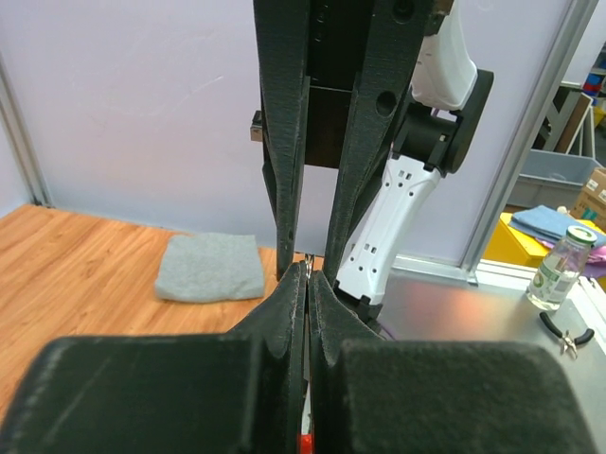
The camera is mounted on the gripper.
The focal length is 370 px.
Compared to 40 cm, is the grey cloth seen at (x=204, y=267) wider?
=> no
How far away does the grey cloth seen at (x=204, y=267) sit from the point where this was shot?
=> The grey cloth seen at (x=204, y=267) sits about 70.2 cm away.
